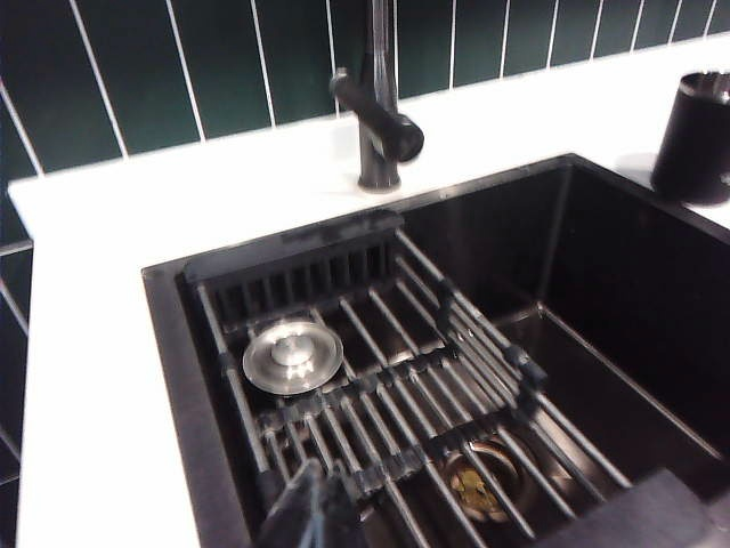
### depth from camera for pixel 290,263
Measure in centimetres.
47.5 cm.

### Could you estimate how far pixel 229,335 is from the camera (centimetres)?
48.4 cm.

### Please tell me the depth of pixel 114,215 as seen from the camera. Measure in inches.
21.2 in.

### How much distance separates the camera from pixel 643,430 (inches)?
21.4 in.

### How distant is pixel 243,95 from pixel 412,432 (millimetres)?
380 mm.

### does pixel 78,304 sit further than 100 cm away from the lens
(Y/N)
N.

